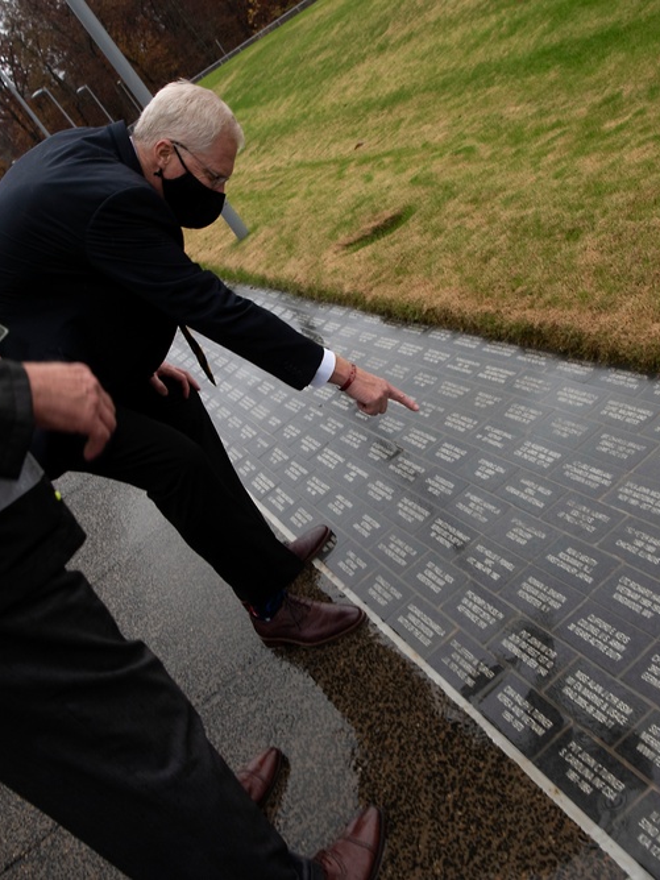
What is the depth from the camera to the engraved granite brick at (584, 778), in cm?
193.3
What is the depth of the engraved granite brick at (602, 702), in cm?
209.0
